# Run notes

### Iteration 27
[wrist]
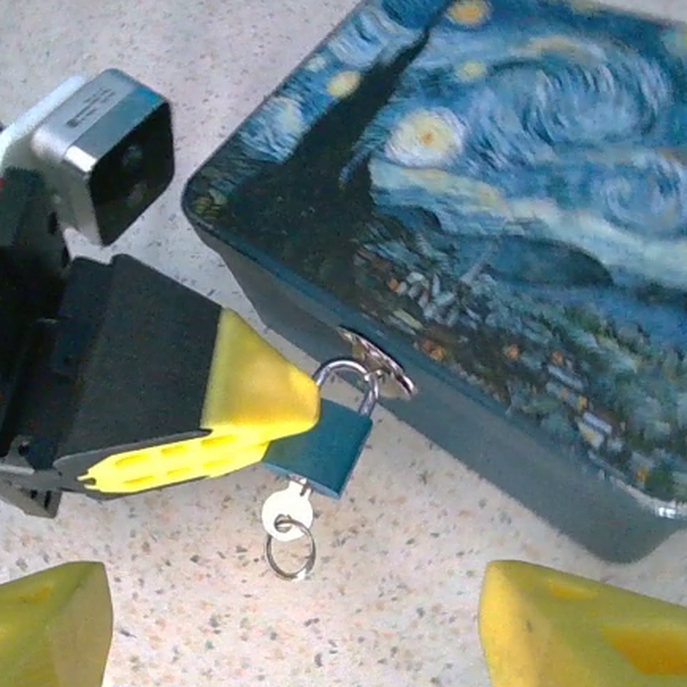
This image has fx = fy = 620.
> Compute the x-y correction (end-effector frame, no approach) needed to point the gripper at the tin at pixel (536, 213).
2.6 in to the right; 1.4 in up
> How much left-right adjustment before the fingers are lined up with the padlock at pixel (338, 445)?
0.5 in to the right

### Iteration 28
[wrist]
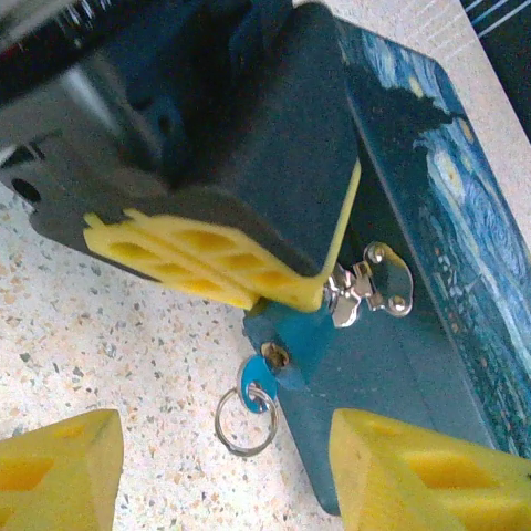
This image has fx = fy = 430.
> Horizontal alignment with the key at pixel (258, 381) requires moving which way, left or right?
right
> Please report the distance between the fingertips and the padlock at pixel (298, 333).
1.3 in
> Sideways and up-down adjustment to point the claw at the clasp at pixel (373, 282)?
1.8 in to the right; 0.4 in up
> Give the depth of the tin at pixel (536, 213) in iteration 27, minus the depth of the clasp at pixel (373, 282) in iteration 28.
1.3 in
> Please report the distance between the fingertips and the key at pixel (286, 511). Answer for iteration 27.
3.2 in
